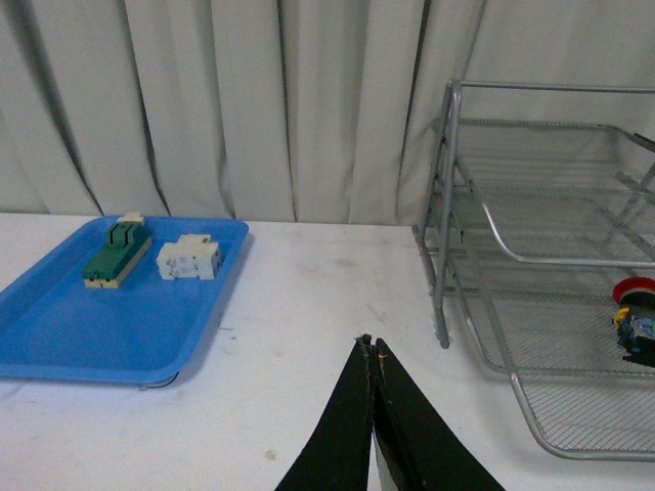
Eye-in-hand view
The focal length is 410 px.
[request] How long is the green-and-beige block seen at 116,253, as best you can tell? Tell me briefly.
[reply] It's 12.3 centimetres long.
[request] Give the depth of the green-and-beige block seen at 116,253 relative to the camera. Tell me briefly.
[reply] Close to 57.1 centimetres.
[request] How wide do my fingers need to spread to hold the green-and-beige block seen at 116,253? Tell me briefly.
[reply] Looks like 5.6 centimetres.
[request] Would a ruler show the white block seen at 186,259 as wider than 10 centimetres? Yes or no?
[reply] no
